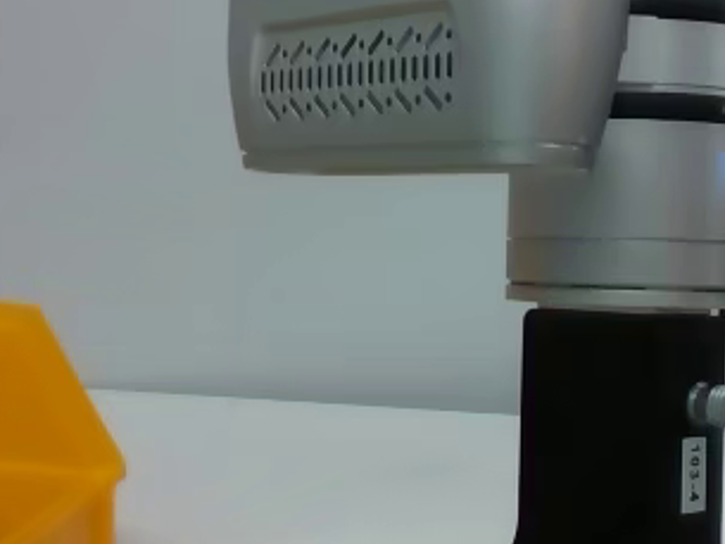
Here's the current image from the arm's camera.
If you measured straight from the point at (148, 36) to the point at (685, 378) with a ruler, what would you get?
A. 60.0 centimetres B. 126.6 centimetres C. 267.1 centimetres
Answer: A
I need the actual distance from the point at (683, 433) to the point at (688, 357), not the on-screen one. Answer in cm.
Answer: 1.6 centimetres
Depth check: is the point at (688, 357) in front of the point at (148, 36) from the camera's point of view?
A. No B. Yes
Answer: B
I'd like to know the distance between the point at (255, 319) and the point at (476, 153).
A. 58.9 centimetres B. 27.1 centimetres C. 128.1 centimetres D. 12.4 centimetres
Answer: A
Which one is more in the foreground, the point at (101, 34) or the point at (476, 153)?
A. the point at (101, 34) B. the point at (476, 153)
Answer: B
depth from camera for the point at (683, 433)
A. 15.6 centimetres B. 29.9 centimetres C. 8.2 centimetres D. 4.3 centimetres
Answer: B
camera distance: the point at (255, 319) less than the point at (685, 378)?
A. No B. Yes
Answer: A
